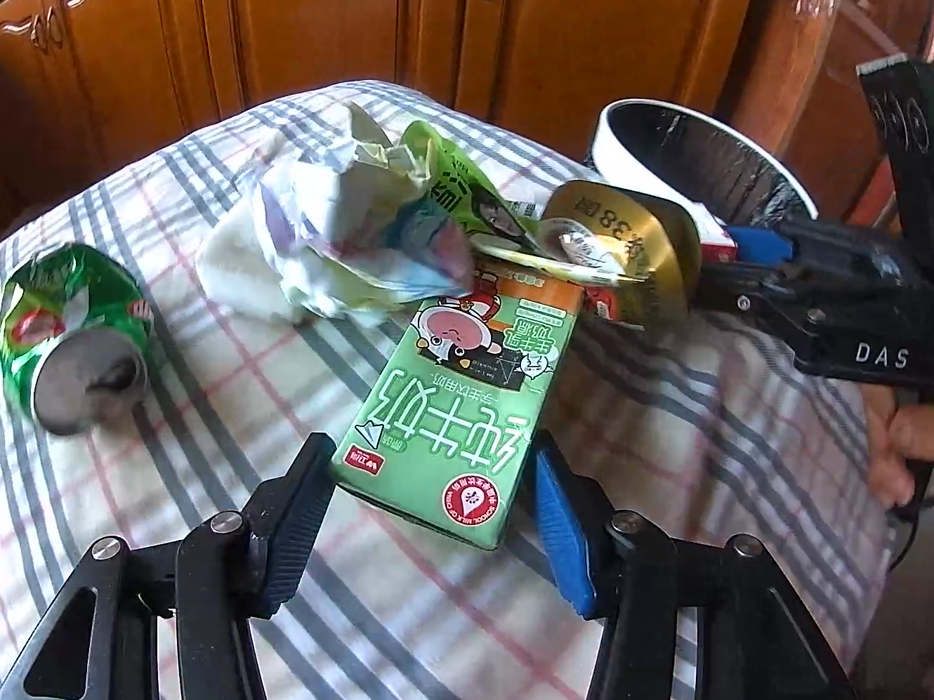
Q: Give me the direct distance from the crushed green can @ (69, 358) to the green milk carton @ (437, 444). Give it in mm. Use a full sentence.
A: The distance from the crushed green can @ (69, 358) to the green milk carton @ (437, 444) is 122 millimetres.
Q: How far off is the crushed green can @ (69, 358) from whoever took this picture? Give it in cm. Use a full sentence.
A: Measured from the camera, the crushed green can @ (69, 358) is 10.8 centimetres away.
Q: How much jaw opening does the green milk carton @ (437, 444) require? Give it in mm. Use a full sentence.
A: The width across the green milk carton @ (437, 444) works out to 43 millimetres.
